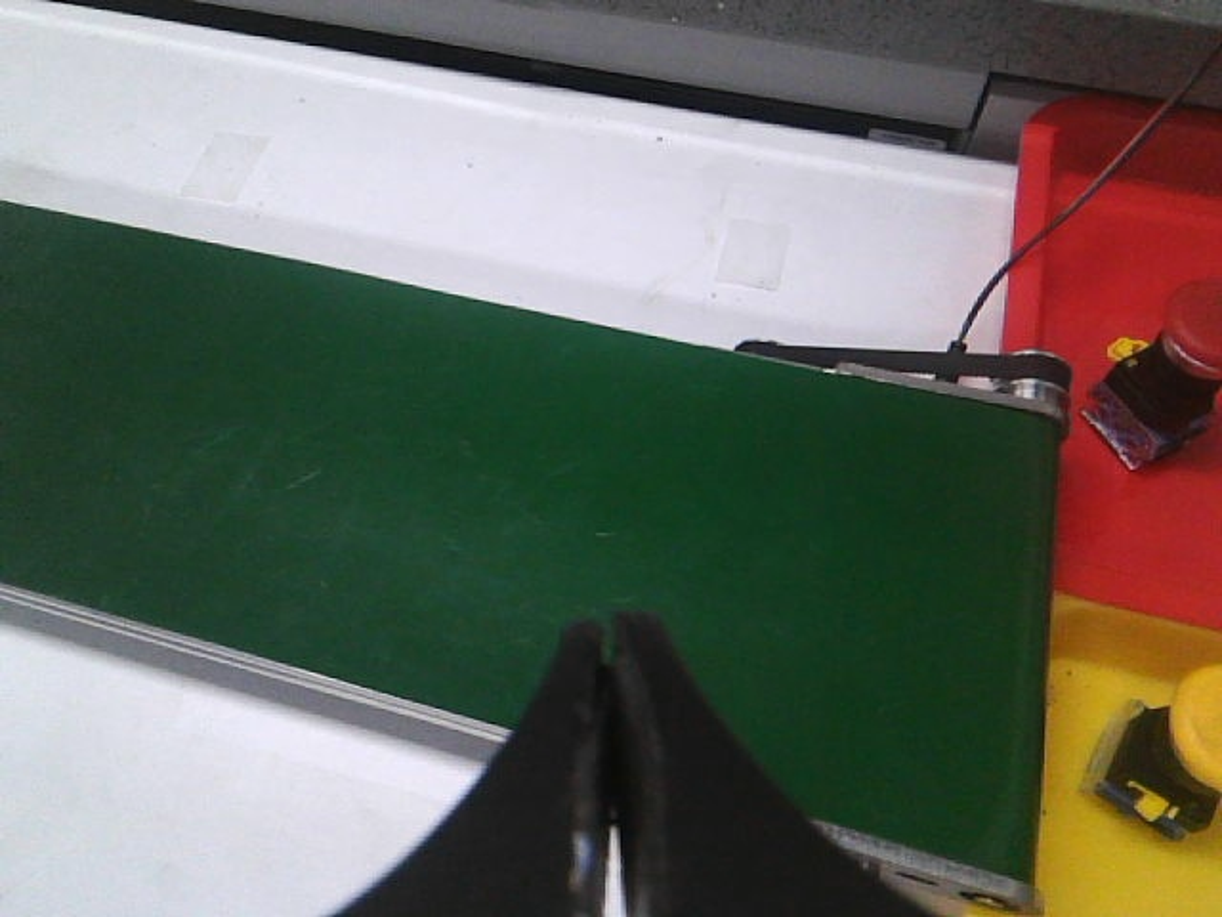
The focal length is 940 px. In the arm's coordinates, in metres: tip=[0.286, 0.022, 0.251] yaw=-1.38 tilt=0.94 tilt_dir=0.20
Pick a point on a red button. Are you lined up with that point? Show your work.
Red button: pixel (1194, 306)
Going straight down, the gripper lands at: (641, 890)
Gap right in the picture ≈ 0.201 m
Gap up in the picture ≈ 0.181 m
Picture right, in the arm's axes = (cos(yaw), sin(yaw)) = (cos(-1.38), sin(-1.38)) = (0.190, -0.982)
Picture up, in the arm's axes = (-sin(yaw), cos(yaw)) = (0.982, 0.190)
Move = gap right × picture right + gap up × picture up = 0.201 × (0.190, -0.982) + 0.181 × (0.982, 0.190) = (0.216, -0.163) m
Goal = tip + move = (0.286, 0.022) + (0.216, -0.163) = (0.502, -0.141) m
Distance to move = √(0.216² + (-0.163)²) = 0.271 m
Lined up (within 0.02 m)? 0.271 ≥ 0.02, so no
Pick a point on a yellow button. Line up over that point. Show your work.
Yellow button: pixel (1198, 696)
Going straight down, the gripper lands at: (641, 890)
Gap right in the picture ≈ 0.159 m
Gap up in the picture ≈ 0.046 m
Picture right, in the arm's axes = (cos(yaw), sin(yaw)) = (cos(-1.38), sin(-1.38)) = (0.190, -0.982)
Picture up, in the arm's axes = (-sin(yaw), cos(yaw)) = (0.982, 0.190)
Move = gap right × picture right + gap up × picture up = 0.159 × (0.190, -0.982) + 0.046 × (0.982, 0.190) = (0.075, -0.147) m
Goal = tip + move = (0.286, 0.022) + (0.075, -0.147) = (0.361, -0.125) m
Distance to move = √(0.075² + (-0.147)²) = 0.165 m
Lined up to begin with (within 0.02 m)? 0.165 ≥ 0.02, so no
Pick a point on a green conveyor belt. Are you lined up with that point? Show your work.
Green conveyor belt: pixel (346, 476)
Going straight down, the gripper lands at: (641, 890)
Gap right in the picture ≈ -0.095 m
Gap up in the picture ≈ 0.128 m
Picture right, in the arm's axes = (cos(yaw), sin(yaw)) = (cos(-1.38), sin(-1.38)) = (0.190, -0.982)
Picture up, in the arm's axes = (-sin(yaw), cos(yaw)) = (0.982, 0.190)
Move = gap right × picture right + gap up × picture up = -0.095 × (0.190, -0.982) + 0.128 × (0.982, 0.190) = (0.108, 0.118) m
Goal = tip + move = (0.286, 0.022) + (0.108, 0.118) = (0.394, 0.140) m
Distance to move = √(0.108² + 0.118²) = 0.160 m
Lined up (within 0.02 m)? 0.160 ≥ 0.02, so no
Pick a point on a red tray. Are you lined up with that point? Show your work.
Red tray: pixel (1138, 543)
Going straight down, the gripper lands at: (641, 890)
Gap right in the picture ≈ 0.198 m
Gap up in the picture ≈ 0.128 m
Picture right, in the arm's axes = (cos(yaw), sin(yaw)) = (cos(-1.38), sin(-1.38)) = (0.190, -0.982)
Picture up, in the arm's axes = (-sin(yaw), cos(yaw)) = (0.982, 0.190)
Move = gap right × picture right + gap up × picture up = 0.198 × (0.190, -0.982) + 0.128 × (0.982, 0.190) = (0.163, -0.170) m
Goal = tip + move = (0.286, 0.022) + (0.163, -0.170) = (0.449, -0.148) m
Distance to move = √(0.163² + (-0.170)²) = 0.236 m
Lined up (within 0.02 m)? 0.236 ≥ 0.02, so no
